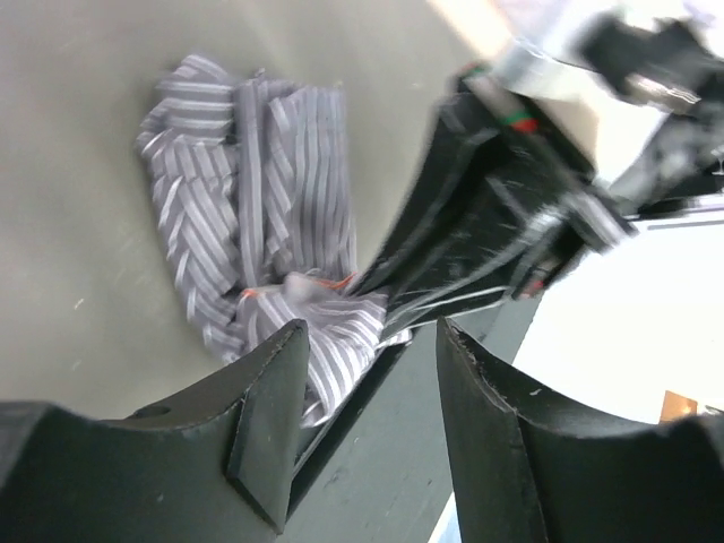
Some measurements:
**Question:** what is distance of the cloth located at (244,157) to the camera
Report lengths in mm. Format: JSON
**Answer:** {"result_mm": 192}

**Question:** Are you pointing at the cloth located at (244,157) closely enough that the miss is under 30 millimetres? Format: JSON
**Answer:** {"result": false}

